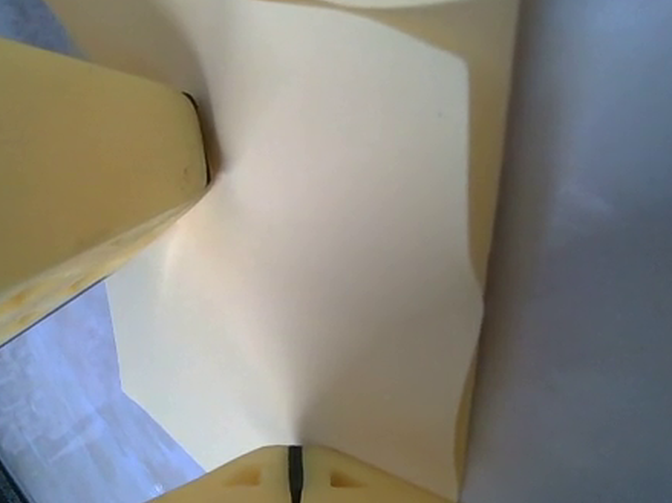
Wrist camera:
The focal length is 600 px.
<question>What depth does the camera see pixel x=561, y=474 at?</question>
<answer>roughly 6.1 centimetres</answer>
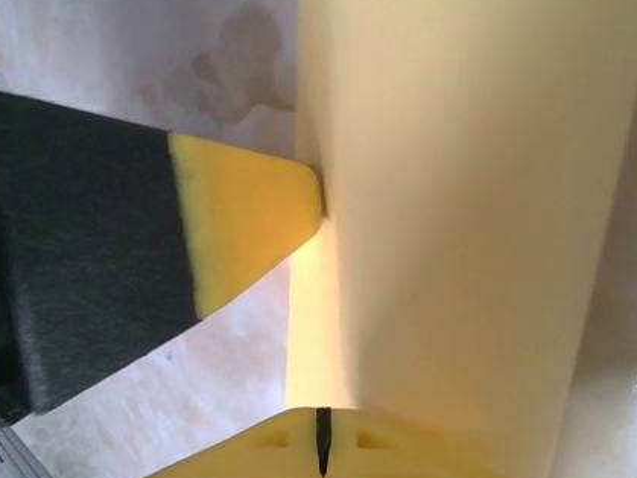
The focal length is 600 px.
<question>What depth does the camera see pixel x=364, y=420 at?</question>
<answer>roughly 8.6 centimetres</answer>
